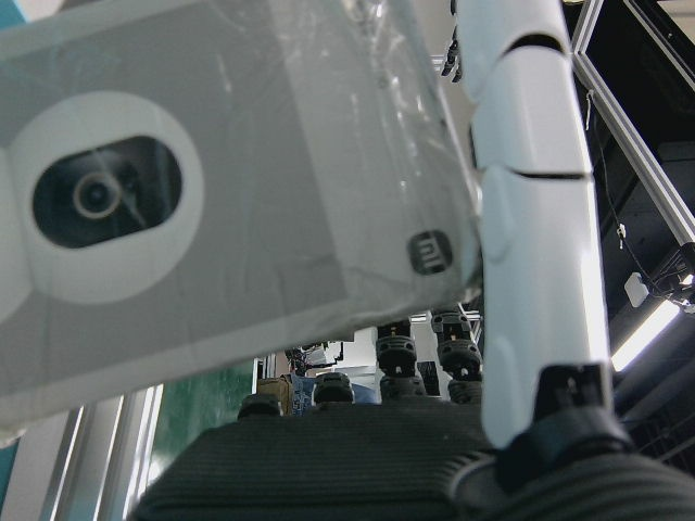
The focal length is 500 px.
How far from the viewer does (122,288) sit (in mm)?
106

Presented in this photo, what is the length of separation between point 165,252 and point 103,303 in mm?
17

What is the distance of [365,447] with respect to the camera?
8.0 centimetres

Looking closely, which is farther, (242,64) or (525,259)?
(242,64)

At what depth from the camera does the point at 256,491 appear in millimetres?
72

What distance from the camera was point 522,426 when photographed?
69mm

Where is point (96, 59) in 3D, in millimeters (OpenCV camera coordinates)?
(-54, -44, 108)

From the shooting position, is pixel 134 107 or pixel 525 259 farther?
pixel 134 107

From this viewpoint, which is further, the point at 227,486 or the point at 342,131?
the point at 342,131

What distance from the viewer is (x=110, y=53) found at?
4.24 inches

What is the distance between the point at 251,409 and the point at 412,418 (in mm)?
76

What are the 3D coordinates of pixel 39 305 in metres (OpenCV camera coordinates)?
(-0.066, 0.009, 0.107)

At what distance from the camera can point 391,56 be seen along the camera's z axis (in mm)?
103

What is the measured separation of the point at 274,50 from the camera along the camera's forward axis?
105 millimetres

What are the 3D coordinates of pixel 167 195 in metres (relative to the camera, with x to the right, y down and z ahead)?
(-0.038, -0.014, 0.105)

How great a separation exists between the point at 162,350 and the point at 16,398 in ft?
0.099

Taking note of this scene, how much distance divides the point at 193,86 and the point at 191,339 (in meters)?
0.053

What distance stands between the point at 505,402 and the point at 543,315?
0.045 feet

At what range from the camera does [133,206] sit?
106 millimetres

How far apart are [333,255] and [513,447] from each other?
51mm

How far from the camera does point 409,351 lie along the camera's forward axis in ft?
0.637
